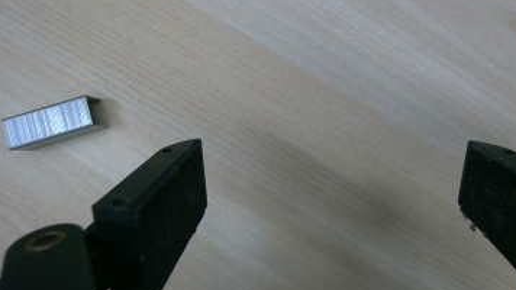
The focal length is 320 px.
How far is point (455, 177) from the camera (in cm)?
12.7
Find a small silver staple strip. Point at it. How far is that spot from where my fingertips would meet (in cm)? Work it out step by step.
Where the fingertips would meet: pixel (330, 154), depth ≈ 11.2 cm
Small silver staple strip: pixel (63, 121), depth ≈ 12.0 cm
Ahead = object depth - fingertip depth = 12.0 - 11.2 = 0.8 cm
Right of the fingertips ≈ -10.2 cm
Down from the fingertips ≈ -1.2 cm
Distance = √(ahead² + right² + down²) = √(0.8² + (-10.2)² + (-1.2)²) = 10.3 cm
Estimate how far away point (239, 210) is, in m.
0.128
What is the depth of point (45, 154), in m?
0.130
